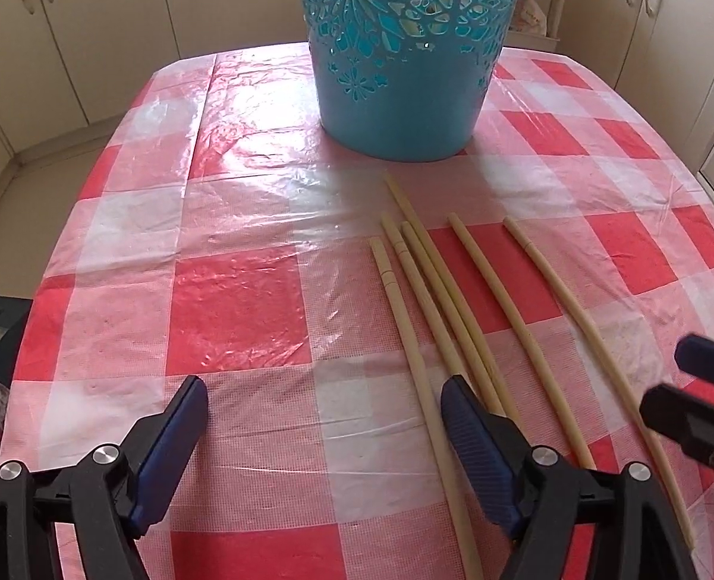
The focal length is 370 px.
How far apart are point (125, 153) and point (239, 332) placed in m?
0.163

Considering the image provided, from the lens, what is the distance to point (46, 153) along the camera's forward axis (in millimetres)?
867

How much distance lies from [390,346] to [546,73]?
348 mm

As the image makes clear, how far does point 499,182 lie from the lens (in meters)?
0.193

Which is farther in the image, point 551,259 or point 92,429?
point 551,259

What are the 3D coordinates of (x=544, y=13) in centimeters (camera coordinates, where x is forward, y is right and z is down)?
(66.0, 51.8, -71.3)

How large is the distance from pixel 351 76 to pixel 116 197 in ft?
0.475

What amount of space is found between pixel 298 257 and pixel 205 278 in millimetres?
41

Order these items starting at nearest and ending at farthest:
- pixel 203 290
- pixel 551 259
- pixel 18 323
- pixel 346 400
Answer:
pixel 346 400
pixel 203 290
pixel 551 259
pixel 18 323

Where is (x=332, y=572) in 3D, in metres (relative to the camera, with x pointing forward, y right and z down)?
(0.088, -0.005, 0.087)

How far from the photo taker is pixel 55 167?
2.790 feet

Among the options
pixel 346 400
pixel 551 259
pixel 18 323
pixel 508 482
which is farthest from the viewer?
pixel 18 323

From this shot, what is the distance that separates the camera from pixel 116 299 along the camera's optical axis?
13.5 centimetres

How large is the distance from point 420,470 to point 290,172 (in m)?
0.155

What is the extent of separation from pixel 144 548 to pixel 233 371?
0.244 ft

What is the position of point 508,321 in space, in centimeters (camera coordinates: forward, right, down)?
(14.3, 6.3, 1.3)

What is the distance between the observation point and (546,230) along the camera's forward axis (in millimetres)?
174

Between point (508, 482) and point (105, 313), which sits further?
point (105, 313)

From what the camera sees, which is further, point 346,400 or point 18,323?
point 18,323

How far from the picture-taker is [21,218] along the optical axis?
2.394 feet

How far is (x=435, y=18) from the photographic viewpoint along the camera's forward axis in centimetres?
12.0

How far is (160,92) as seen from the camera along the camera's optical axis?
0.791ft

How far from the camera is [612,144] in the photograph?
23.4cm
